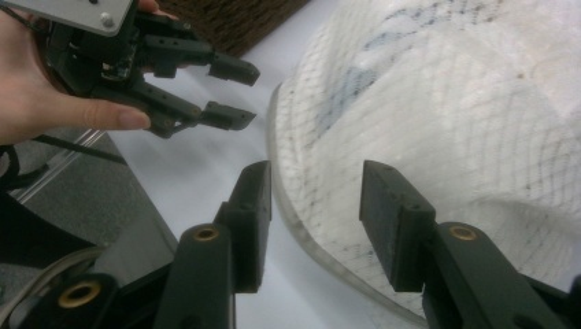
Between pixel (130, 37) and pixel (409, 265), what's closest to the camera? -> Should be pixel (409, 265).
Between pixel (140, 163) and pixel (52, 51), what's closest to the camera? -> Should be pixel (52, 51).
Between pixel (288, 55) and pixel (78, 198), what's closest to the camera? -> Should be pixel (288, 55).
Find the real distance, not the image one, between pixel (48, 188) and pixel (288, 55). Measure in cm. -> About 139.6 cm.
